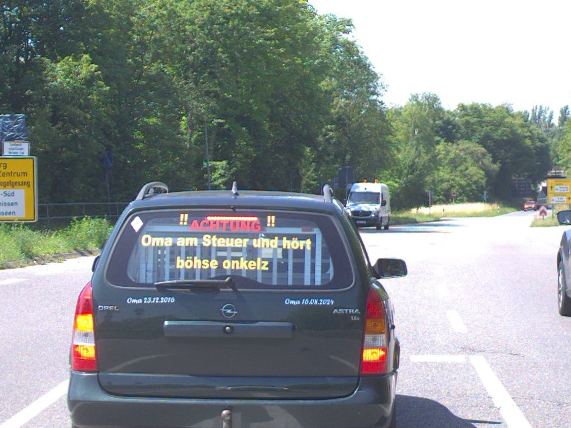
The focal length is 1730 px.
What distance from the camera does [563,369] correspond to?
14.3 meters

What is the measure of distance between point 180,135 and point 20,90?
11.5m

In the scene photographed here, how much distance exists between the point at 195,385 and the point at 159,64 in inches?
2743

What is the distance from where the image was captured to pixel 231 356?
8.08m

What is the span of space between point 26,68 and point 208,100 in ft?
30.9

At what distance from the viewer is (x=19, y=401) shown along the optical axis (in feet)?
39.1

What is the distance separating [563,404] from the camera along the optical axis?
12.0m

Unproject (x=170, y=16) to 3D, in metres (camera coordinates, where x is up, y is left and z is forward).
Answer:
(8.84, 5.18, 77.89)

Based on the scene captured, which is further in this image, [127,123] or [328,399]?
[127,123]

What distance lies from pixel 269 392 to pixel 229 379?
0.21m

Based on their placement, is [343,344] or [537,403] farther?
[537,403]

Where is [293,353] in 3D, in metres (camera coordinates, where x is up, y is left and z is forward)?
(-0.63, -0.04, 7.89)

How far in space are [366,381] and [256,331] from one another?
57 centimetres

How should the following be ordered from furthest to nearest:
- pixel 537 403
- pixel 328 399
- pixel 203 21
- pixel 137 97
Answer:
pixel 203 21 > pixel 137 97 > pixel 537 403 > pixel 328 399

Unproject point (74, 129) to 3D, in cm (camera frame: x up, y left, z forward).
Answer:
(307, 770, 6328)

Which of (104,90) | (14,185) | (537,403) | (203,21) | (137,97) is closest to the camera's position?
(537,403)

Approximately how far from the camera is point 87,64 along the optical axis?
66932 mm

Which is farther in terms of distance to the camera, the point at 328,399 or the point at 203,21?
the point at 203,21

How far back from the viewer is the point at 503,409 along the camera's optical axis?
11726mm

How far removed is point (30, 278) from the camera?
88.8 feet

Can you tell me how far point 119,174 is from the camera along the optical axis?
6968 centimetres

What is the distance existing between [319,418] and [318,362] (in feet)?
0.84

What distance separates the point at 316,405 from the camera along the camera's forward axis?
8.06 meters
